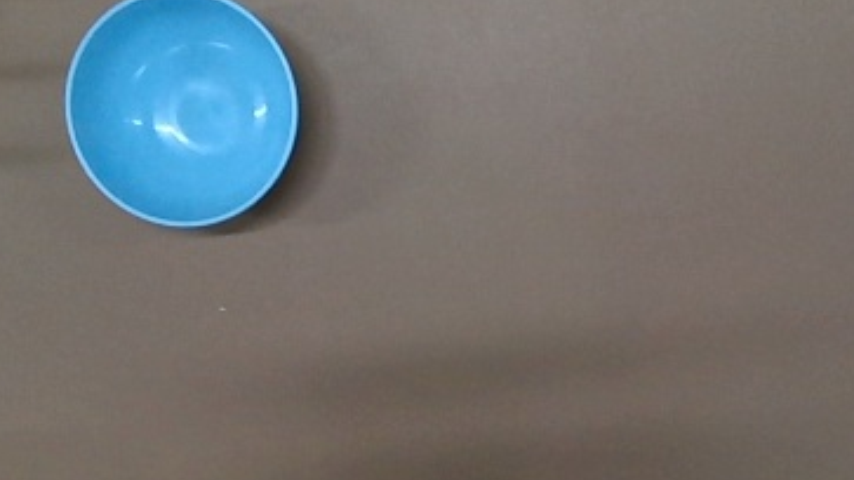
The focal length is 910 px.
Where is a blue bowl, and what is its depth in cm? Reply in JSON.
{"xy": [182, 102], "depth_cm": 55.3}
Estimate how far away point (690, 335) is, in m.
0.57
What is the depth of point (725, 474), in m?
0.58
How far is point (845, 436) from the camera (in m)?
0.57
